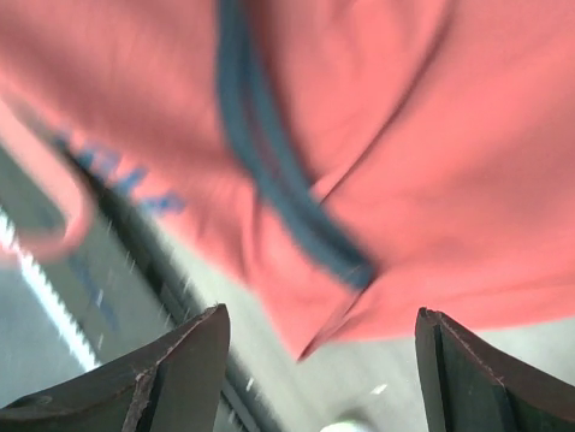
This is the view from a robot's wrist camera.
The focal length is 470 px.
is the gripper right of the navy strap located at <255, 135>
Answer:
Yes
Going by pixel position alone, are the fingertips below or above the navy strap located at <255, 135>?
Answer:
Below
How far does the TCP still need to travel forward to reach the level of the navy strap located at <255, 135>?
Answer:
Around 17.6 centimeters
